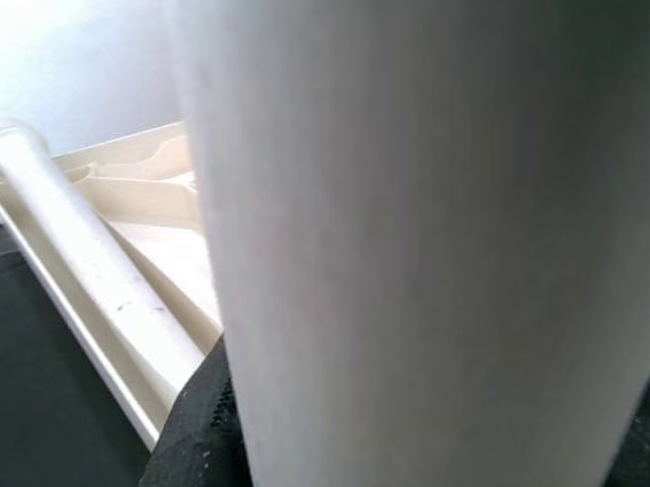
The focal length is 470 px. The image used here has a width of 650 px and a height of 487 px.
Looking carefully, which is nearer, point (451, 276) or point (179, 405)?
point (451, 276)

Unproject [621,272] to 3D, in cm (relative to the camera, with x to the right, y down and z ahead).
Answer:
(3.1, 0.3, 4.6)

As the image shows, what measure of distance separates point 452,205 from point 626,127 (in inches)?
0.64

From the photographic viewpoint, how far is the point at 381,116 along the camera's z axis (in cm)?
4.1

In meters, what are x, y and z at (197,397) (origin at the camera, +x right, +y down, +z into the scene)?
(-0.018, 0.023, 0.068)

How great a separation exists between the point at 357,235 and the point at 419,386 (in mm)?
19

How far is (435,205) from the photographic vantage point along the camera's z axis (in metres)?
0.04

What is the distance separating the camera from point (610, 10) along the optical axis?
0.04 meters

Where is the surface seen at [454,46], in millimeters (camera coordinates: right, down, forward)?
(11, -16, 37)

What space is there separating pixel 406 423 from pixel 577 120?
0.120 ft

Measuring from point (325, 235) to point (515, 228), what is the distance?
18mm

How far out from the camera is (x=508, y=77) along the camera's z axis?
37 mm

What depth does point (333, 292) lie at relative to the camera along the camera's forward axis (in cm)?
4.9

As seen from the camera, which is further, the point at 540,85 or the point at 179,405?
the point at 179,405

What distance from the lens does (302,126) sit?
0.141 feet

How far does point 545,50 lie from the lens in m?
0.04

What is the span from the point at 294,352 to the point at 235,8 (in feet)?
0.12

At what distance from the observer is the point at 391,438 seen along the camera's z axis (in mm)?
54

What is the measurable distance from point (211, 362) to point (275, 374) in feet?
0.08

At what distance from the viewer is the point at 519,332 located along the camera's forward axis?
0.05 m

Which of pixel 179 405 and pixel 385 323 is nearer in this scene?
pixel 385 323
